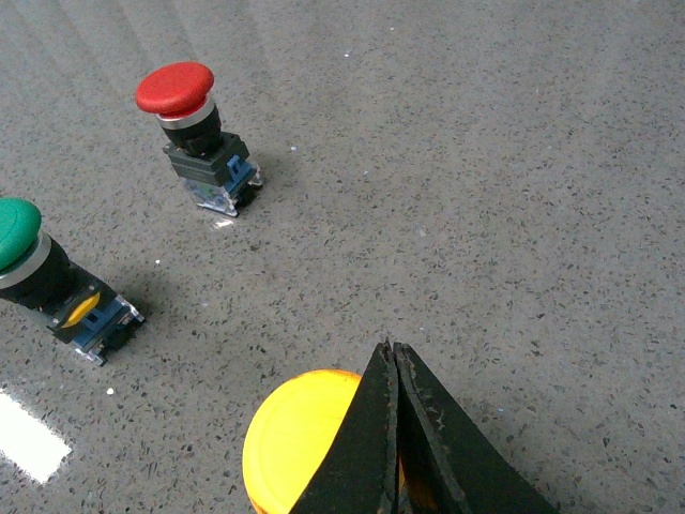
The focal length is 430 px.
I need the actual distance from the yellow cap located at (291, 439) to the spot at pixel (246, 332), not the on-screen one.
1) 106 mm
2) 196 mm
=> 1
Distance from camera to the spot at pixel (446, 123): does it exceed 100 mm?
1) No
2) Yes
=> 2
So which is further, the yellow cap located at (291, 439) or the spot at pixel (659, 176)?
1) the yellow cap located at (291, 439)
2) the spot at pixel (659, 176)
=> 2
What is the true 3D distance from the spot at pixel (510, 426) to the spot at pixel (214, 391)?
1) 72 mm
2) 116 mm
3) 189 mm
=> 2
